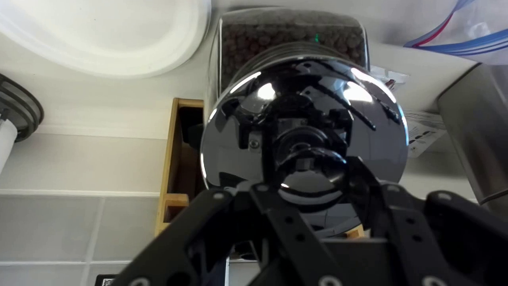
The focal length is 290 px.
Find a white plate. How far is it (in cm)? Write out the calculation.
Location: (122, 39)
Endpoints: (11, 39), (202, 39)
Size in the image = 202 - 11 = 191 px
True size ≈ 19.9 cm
Depth = focal length · true size / size in the image = 290 · 19.9 / 191 = 30.2 cm
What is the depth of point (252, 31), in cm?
24.1
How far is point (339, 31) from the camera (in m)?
0.25
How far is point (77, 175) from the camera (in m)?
0.48
